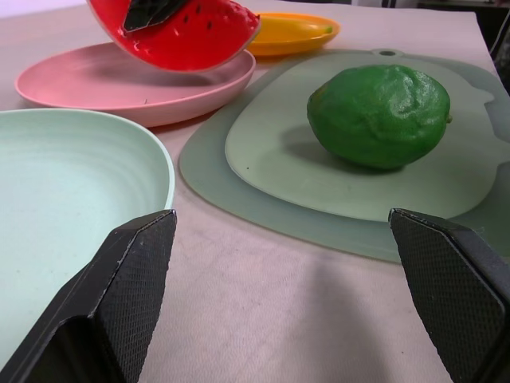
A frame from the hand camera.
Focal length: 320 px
Of the pair the watermelon and the green fruit, the one farther out is the watermelon.
The green fruit is approximately 3 in in width.
